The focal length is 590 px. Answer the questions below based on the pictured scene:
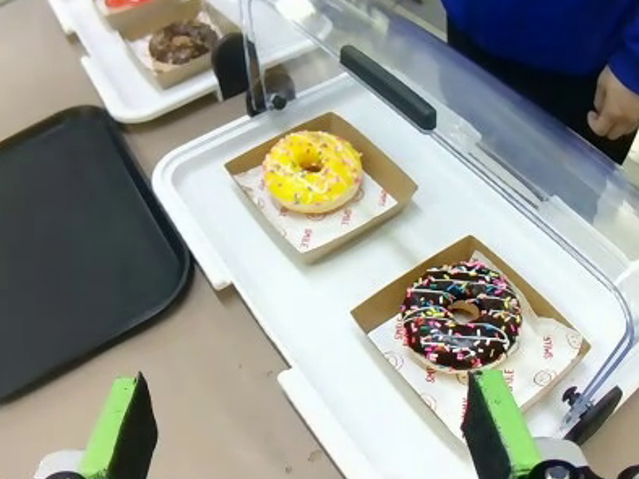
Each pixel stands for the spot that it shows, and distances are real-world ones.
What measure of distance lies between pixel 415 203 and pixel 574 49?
0.314 meters

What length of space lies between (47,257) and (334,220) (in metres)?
0.291

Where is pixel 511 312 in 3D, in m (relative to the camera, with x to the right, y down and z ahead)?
(0.146, 0.057, 0.430)

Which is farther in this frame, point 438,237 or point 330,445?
point 438,237

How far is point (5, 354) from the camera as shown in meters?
0.487

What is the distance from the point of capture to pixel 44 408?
0.451m

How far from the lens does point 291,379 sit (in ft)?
1.405

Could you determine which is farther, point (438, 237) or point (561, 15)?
point (561, 15)

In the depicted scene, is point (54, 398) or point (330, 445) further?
point (54, 398)

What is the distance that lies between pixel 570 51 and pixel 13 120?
0.724 meters

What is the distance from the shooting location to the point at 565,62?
2.208ft

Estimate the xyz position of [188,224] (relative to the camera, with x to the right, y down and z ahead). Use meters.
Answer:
(-0.120, -0.013, 0.532)

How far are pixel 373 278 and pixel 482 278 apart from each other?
98 mm

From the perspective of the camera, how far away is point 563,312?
46.2cm

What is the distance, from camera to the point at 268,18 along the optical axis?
1.668ft

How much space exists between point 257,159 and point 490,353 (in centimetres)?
29.9

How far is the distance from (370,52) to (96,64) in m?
0.477

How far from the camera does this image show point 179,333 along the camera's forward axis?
1.607ft

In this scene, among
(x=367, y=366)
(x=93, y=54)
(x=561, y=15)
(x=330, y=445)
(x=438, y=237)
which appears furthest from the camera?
(x=93, y=54)

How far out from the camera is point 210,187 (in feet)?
1.916

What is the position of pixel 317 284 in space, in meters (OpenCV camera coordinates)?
(-0.002, 0.039, 0.503)

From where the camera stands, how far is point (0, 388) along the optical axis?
0.465 metres

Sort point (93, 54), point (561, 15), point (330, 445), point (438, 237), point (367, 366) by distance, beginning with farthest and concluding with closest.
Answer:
point (93, 54) > point (561, 15) > point (438, 237) > point (367, 366) > point (330, 445)
